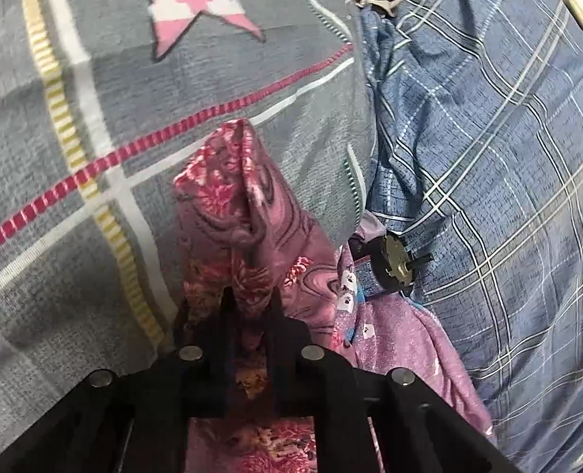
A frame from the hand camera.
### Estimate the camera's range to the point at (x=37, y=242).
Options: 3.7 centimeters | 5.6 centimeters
5.6 centimeters

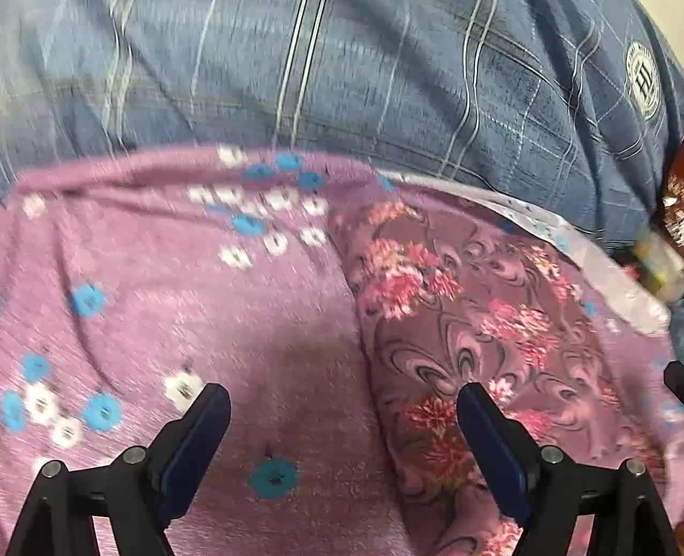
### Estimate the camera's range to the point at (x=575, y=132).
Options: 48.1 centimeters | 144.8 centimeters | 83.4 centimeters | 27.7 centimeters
27.7 centimeters

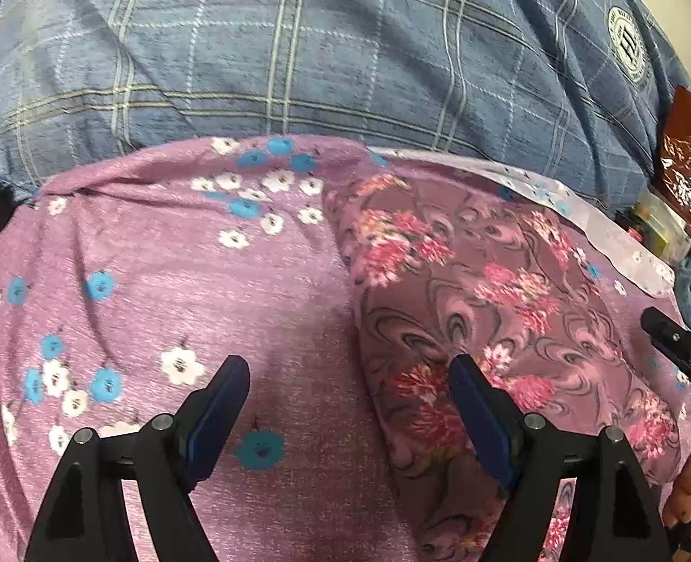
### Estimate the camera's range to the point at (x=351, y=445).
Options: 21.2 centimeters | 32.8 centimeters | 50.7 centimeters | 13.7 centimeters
13.7 centimeters

